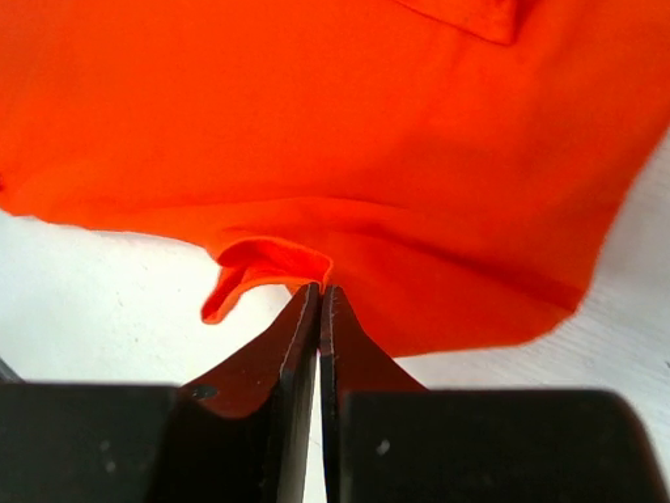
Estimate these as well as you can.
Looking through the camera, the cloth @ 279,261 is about 10.0 inches away.
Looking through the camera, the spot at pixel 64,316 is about 18.5 inches away.
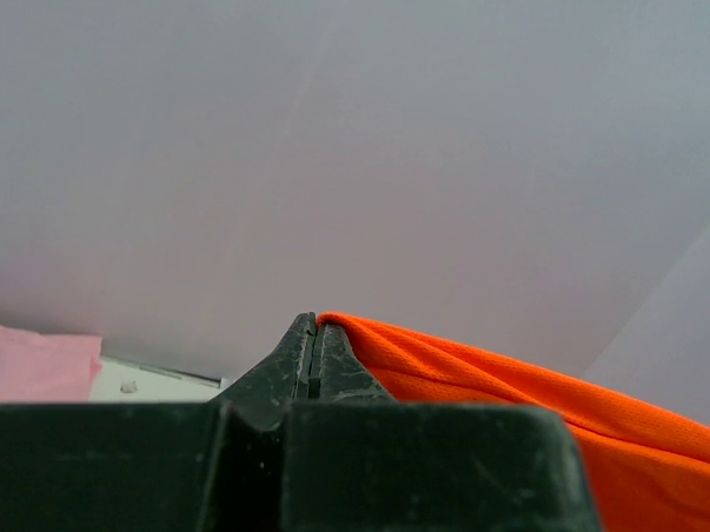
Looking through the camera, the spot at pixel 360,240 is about 31.3 inches away.
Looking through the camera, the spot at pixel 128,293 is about 29.2 inches away.
